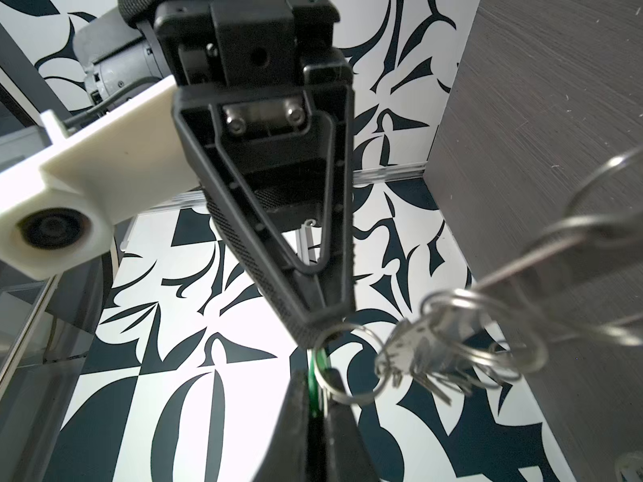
Q: Is the point at (243, 364) set back farther from the camera than the point at (76, 235)? Yes or no?
A: yes
Q: Is the point at (45, 215) in excess of 200 mm from the lens? Yes or no?
A: no
Q: Depth check: which is nearer the camera, the point at (150, 50) or the point at (548, 47)? Use a full sentence.
A: Comparing the point at (150, 50) with the point at (548, 47), the nearer to the camera is the point at (150, 50).
Q: How much distance separates the camera from the point at (540, 185), in mm? Use a full sentence.
A: In camera coordinates, the point at (540, 185) has a depth of 444 mm.
Q: How far does the camera sit from the point at (328, 28), in mm? Use a full sentence.
A: From where the picture was taken, the point at (328, 28) is about 99 mm away.
